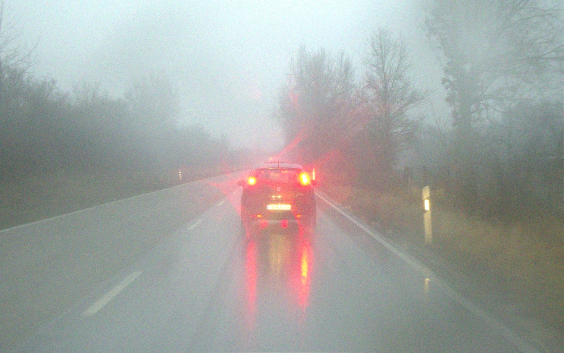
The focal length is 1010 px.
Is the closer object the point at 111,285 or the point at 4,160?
the point at 111,285

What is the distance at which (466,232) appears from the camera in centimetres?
1842

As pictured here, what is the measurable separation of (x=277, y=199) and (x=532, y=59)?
8.37 meters

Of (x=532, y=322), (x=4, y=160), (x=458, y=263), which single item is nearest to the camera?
(x=532, y=322)

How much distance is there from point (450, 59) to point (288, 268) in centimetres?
1010

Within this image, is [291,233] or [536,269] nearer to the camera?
[536,269]

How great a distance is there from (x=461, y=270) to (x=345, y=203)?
641 centimetres

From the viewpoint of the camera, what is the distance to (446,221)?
1845cm

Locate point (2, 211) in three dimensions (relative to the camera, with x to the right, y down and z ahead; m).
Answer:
(-8.06, 1.11, 29.23)

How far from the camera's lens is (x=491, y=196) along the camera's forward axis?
27582 mm

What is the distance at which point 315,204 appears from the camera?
2116cm

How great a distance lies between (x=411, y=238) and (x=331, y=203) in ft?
9.80

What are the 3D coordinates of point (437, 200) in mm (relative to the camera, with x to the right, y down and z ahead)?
(2879, 504, 18382)

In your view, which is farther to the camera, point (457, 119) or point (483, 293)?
point (457, 119)

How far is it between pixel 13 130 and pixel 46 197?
2.93m

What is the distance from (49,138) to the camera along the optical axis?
146 feet

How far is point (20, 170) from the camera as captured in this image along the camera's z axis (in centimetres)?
3886

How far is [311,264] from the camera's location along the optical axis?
21.1 meters

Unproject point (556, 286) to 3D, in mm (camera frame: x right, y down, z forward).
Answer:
(3346, 1369, 12205)

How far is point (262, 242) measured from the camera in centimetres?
2115

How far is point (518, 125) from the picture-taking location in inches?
1085

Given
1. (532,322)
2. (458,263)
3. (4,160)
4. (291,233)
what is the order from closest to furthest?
(532,322), (458,263), (291,233), (4,160)

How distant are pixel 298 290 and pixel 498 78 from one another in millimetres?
8748
